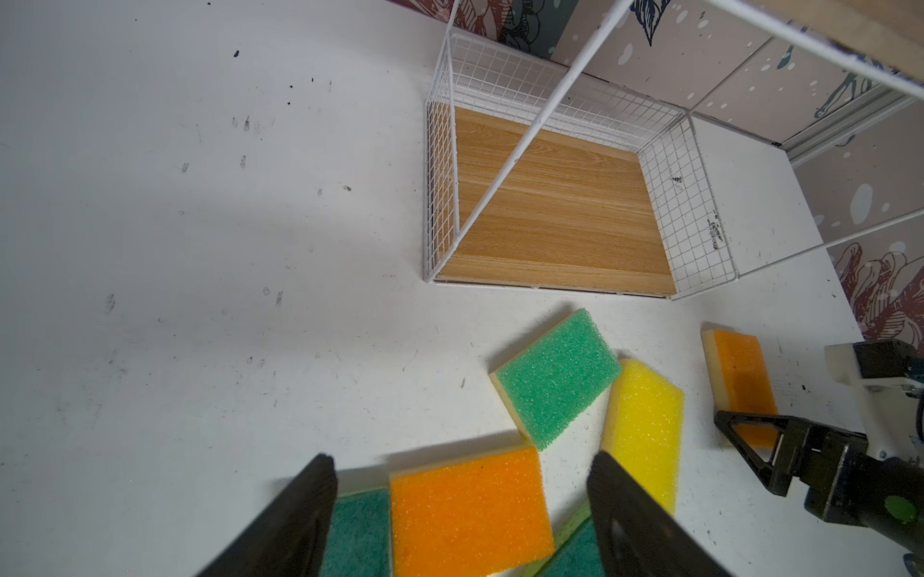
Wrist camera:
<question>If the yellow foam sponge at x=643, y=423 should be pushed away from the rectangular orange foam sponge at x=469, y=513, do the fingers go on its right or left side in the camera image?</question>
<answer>left</answer>
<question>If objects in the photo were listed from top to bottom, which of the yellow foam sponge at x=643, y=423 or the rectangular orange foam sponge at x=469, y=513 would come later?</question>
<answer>the rectangular orange foam sponge</answer>
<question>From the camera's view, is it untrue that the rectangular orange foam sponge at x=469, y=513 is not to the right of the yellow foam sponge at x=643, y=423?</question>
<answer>no</answer>
